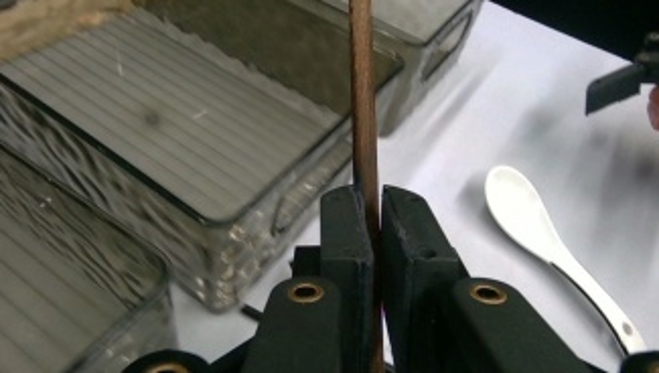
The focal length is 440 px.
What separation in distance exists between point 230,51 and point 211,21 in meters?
0.024

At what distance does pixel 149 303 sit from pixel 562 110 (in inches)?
14.71

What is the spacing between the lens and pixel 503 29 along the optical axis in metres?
0.460

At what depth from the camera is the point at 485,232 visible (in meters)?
0.279

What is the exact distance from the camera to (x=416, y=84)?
305 mm

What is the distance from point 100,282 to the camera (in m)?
0.206

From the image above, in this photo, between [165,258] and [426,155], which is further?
[426,155]

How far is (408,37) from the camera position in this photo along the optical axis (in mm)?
412

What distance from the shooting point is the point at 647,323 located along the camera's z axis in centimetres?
25.7

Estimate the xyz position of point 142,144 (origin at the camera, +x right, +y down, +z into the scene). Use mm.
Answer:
(-116, -26, 274)

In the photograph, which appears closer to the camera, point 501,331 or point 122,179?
point 501,331

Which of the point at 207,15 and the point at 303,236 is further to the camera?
the point at 207,15

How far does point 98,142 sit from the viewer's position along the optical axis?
172 mm

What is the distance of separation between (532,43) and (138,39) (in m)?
0.374

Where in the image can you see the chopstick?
[363, 104]

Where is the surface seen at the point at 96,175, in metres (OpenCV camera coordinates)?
(-0.100, -0.005, 0.189)

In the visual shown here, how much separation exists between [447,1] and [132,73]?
0.868ft

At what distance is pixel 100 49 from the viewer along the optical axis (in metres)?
0.326
